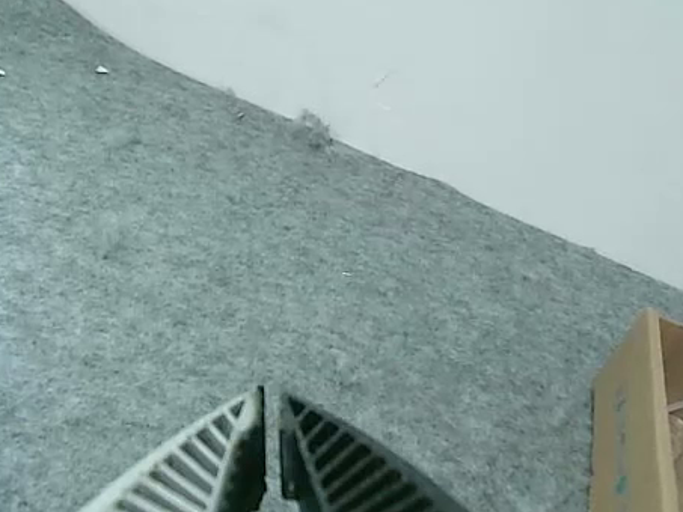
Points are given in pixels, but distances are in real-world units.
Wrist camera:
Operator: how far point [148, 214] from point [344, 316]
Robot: Approximately 0.137 m
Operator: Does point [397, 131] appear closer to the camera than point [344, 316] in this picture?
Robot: No
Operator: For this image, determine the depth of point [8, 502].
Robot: Approximately 0.258 m
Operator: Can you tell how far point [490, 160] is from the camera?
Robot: Approximately 0.538 m
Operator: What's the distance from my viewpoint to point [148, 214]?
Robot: Approximately 0.420 m
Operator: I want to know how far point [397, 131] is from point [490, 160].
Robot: Approximately 0.078 m
